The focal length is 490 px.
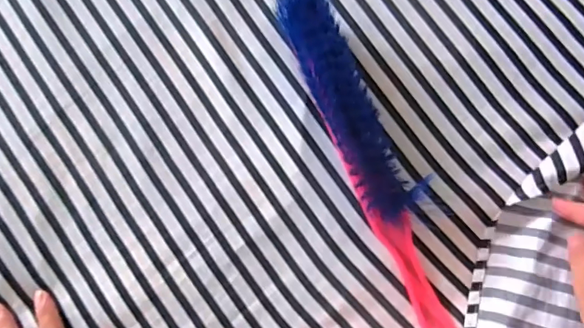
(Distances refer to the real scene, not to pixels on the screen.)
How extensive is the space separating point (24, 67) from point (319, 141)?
286 millimetres

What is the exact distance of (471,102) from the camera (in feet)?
1.406

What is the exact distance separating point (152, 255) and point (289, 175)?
0.142 m

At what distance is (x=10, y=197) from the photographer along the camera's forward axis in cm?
46.9

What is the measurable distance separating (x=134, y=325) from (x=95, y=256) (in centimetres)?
7.2

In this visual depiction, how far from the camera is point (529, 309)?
37.4cm

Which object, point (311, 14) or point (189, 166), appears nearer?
point (311, 14)

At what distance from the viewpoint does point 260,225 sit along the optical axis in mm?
442

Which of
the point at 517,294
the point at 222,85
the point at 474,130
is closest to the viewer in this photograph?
the point at 517,294

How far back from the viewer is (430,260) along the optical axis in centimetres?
41.8

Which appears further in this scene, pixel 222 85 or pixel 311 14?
pixel 222 85

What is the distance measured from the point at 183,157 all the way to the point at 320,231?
0.468 feet

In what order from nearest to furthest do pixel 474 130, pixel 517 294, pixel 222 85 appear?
pixel 517 294 → pixel 474 130 → pixel 222 85

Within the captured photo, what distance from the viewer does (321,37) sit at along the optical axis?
16.00 inches

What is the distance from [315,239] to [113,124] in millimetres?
215

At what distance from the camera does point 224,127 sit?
1.505 feet

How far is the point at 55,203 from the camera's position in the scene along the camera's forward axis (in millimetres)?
468

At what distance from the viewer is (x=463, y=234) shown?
1.360 feet

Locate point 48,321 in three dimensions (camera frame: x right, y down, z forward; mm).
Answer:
(-208, 136, 444)

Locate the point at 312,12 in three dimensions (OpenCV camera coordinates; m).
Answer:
(0.018, -0.128, 0.415)

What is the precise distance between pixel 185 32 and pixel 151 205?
0.166m

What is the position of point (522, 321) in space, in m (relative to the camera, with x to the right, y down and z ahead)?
(0.184, 0.126, 0.371)

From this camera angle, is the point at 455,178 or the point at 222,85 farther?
the point at 222,85
